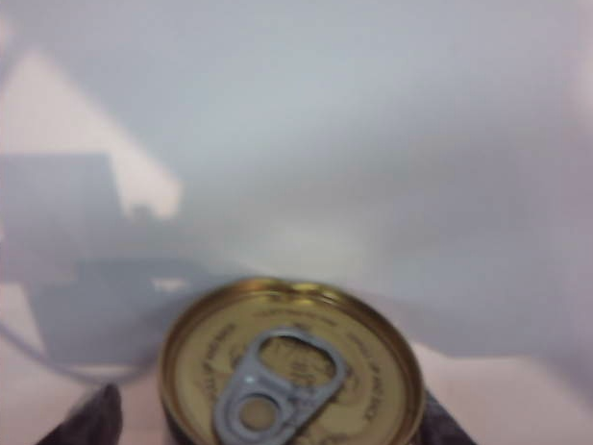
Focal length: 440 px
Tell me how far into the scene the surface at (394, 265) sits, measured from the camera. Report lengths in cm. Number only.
11.6
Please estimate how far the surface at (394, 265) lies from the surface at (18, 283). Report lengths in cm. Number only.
9.9
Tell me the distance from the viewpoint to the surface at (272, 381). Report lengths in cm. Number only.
9.2
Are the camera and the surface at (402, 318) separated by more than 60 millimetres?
yes
